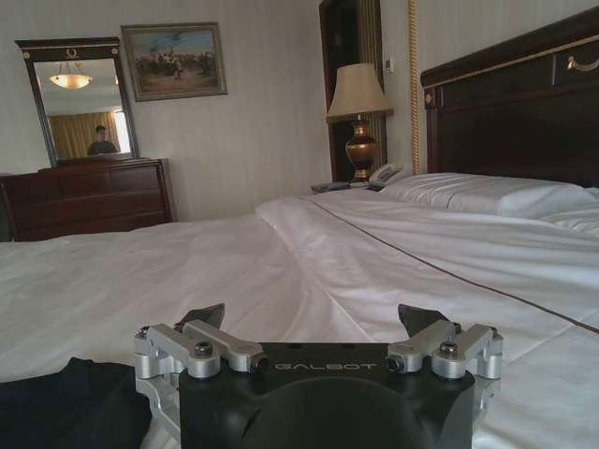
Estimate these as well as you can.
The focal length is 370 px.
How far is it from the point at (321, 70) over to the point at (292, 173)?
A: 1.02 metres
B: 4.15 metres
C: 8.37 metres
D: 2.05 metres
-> A
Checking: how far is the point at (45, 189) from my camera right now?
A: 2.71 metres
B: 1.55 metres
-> A
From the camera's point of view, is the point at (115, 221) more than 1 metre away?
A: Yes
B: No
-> A
